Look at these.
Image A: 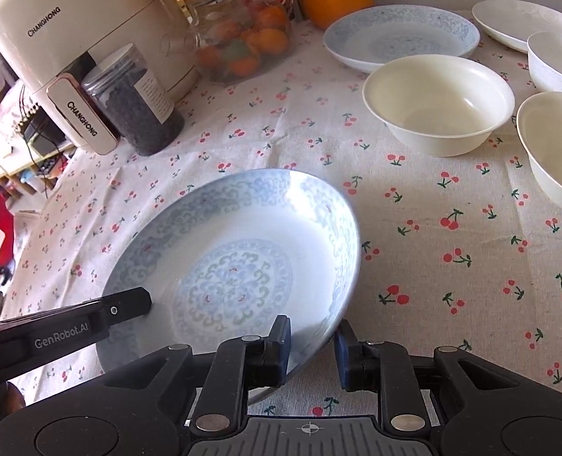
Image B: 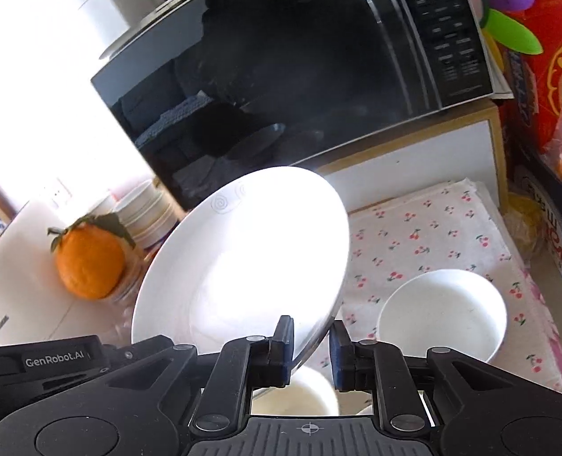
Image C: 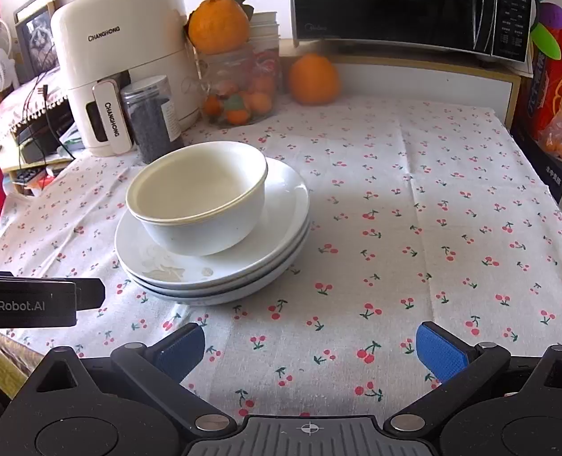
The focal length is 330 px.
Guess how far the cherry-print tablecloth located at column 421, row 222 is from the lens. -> approximately 312 millimetres
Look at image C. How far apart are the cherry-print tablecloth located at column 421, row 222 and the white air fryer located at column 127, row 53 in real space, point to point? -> approximately 471 millimetres
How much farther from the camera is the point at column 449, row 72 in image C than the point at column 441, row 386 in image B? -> 489 millimetres
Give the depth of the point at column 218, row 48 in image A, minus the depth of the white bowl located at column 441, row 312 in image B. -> 66 millimetres
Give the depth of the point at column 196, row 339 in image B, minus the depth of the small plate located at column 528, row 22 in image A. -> -126 millimetres
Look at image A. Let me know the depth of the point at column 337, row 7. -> approximately 360 millimetres
